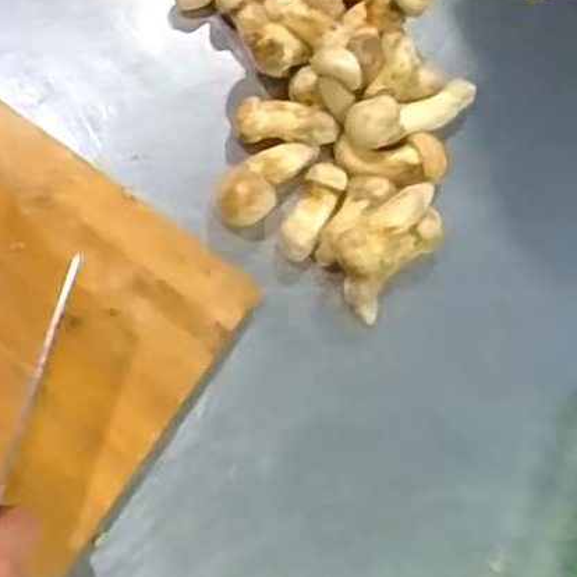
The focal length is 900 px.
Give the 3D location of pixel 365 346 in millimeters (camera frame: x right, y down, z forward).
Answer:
(53, 40, 672)

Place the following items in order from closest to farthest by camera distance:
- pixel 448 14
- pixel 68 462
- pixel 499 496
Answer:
1. pixel 68 462
2. pixel 499 496
3. pixel 448 14

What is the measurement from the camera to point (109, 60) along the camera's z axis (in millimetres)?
687

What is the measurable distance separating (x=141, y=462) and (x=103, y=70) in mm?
299

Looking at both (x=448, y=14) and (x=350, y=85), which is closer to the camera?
(x=350, y=85)

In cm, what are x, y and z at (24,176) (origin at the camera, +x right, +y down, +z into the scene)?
(-18.9, -7.9, 62.4)

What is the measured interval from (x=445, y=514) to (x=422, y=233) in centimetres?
18.9

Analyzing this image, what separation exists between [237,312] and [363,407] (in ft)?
0.359

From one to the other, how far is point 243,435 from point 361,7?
1.108 ft

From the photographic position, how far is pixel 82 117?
26.45 inches

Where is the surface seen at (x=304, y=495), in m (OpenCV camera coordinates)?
(0.008, 0.136, 0.636)

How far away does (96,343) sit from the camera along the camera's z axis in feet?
1.989

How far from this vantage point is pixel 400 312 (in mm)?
686

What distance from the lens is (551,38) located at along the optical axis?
30.29 inches

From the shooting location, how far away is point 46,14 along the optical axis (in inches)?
27.07

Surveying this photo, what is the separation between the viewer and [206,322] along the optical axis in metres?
0.626

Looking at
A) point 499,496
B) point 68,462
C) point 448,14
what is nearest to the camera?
point 68,462

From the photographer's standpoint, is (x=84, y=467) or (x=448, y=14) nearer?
(x=84, y=467)

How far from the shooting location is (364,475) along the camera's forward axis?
649mm

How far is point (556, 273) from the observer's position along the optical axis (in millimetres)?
733

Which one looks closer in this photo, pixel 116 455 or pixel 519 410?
pixel 116 455

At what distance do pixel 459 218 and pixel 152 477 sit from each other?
0.308 metres

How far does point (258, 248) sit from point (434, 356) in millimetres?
147
